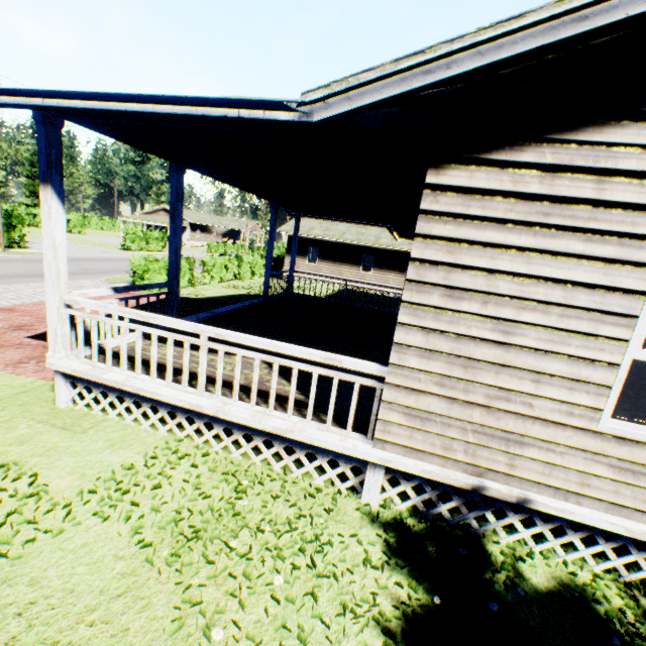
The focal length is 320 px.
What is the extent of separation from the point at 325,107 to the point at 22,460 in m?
5.22

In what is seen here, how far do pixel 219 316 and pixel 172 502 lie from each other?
19.5 feet

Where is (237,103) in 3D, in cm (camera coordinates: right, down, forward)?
(-77, -199, 293)

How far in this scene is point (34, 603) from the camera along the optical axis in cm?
254

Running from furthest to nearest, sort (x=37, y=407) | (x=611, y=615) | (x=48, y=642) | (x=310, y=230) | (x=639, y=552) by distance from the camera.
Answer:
(x=310, y=230) → (x=37, y=407) → (x=639, y=552) → (x=611, y=615) → (x=48, y=642)

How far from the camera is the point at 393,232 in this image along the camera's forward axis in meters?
15.7

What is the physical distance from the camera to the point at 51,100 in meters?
3.50

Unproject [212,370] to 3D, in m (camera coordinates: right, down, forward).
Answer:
(-1.88, 0.82, 5.50)

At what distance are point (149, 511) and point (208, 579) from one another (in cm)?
107

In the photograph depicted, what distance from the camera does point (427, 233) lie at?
3.26m

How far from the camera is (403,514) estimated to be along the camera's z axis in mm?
3881

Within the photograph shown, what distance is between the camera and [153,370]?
181 inches

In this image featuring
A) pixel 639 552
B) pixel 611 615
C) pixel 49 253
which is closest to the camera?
pixel 611 615

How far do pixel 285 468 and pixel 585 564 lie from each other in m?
3.62

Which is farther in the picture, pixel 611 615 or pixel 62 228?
pixel 62 228

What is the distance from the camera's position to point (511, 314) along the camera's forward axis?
10.5 ft

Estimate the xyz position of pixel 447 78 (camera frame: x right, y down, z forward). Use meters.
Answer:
(0.98, -1.93, 2.54)

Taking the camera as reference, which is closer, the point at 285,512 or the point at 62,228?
the point at 285,512

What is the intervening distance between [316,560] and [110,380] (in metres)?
3.60

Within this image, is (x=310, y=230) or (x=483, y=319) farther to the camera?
(x=310, y=230)

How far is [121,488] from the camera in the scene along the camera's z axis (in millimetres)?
3693

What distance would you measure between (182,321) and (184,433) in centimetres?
166

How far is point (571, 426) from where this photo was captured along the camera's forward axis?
3.25 meters
